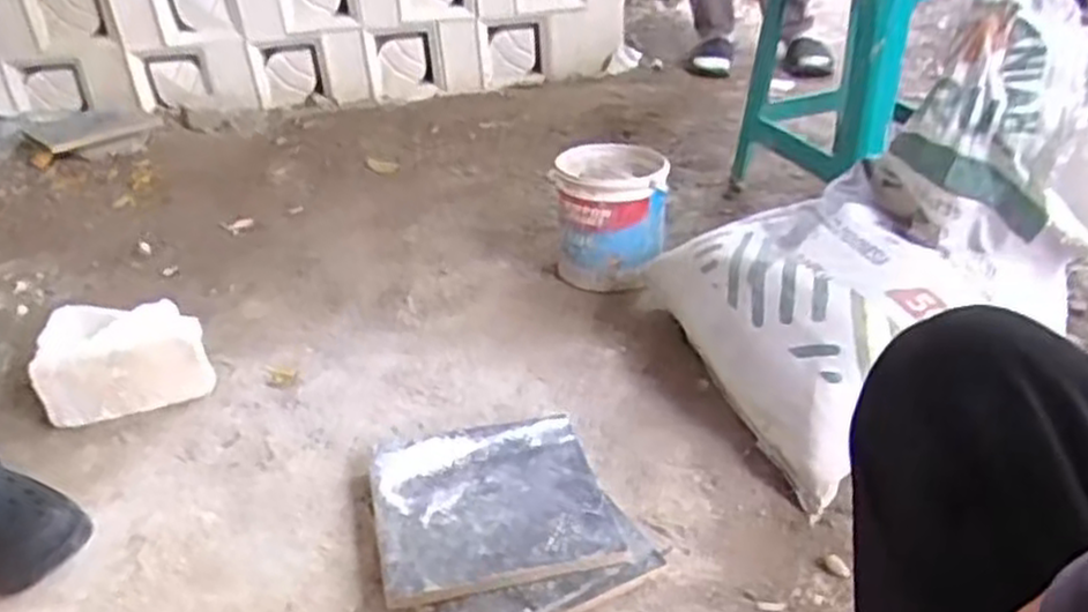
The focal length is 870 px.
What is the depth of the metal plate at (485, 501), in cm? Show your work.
Edges: (379, 569), (626, 517)
Real size ≈ 28.7 cm
Size in the image = sqrt((626 - 379)^2 + (569 - 517)^2) = 252 px
Depth = focal length * real size / size in the image = 870 * 28.7 / 252 = 99.1 cm
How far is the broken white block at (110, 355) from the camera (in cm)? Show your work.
Edges: (27, 369), (215, 369)
Real size ≈ 25.8 cm
Size in the image = 215 - 27 = 188 px
Depth = focal length * real size / size in the image = 870 * 25.8 / 188 = 119.4 cm
